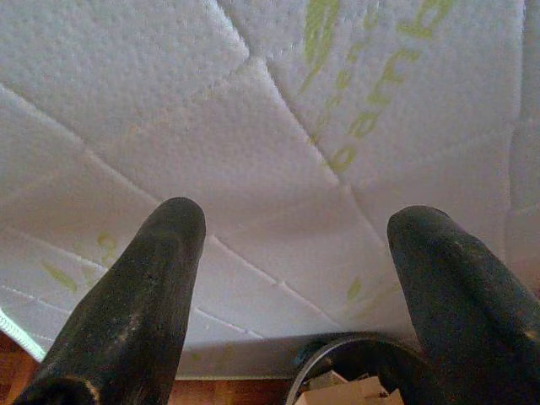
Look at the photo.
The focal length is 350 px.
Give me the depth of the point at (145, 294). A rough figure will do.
64 millimeters
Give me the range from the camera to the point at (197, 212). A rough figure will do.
99 millimeters
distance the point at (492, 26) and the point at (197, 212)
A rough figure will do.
148 millimeters
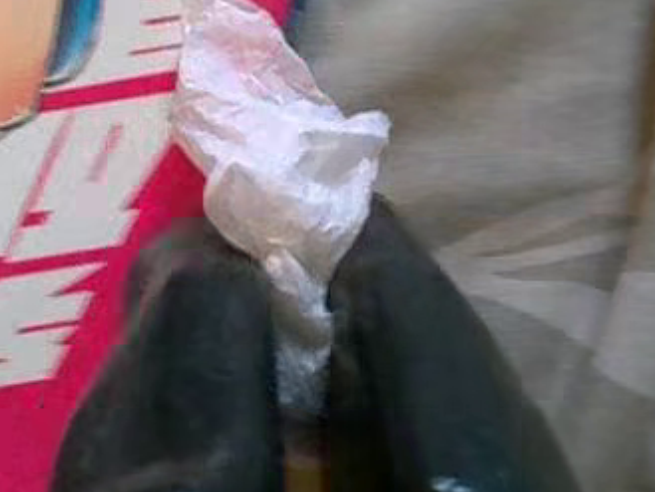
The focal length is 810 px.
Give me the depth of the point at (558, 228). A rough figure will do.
105 millimeters
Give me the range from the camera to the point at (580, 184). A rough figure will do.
105 millimeters
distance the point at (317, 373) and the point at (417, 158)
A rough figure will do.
32 millimeters
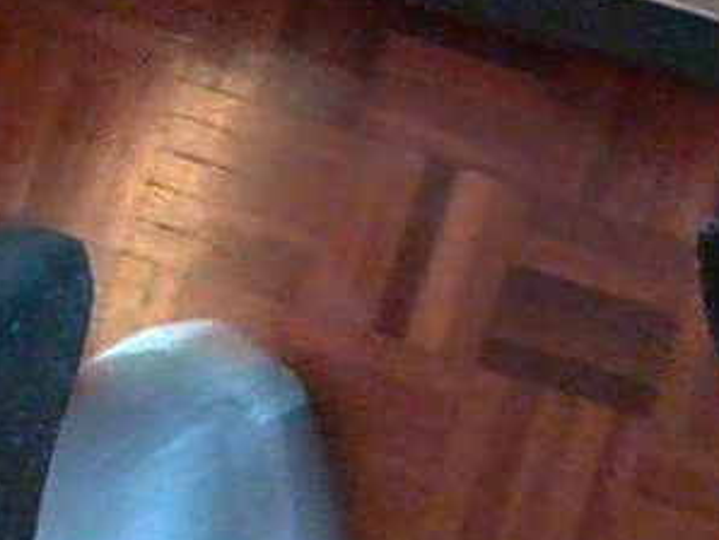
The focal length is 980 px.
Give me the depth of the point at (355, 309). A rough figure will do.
666 millimeters
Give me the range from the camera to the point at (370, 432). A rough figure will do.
670 millimeters
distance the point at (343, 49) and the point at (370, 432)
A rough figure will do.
262 millimeters
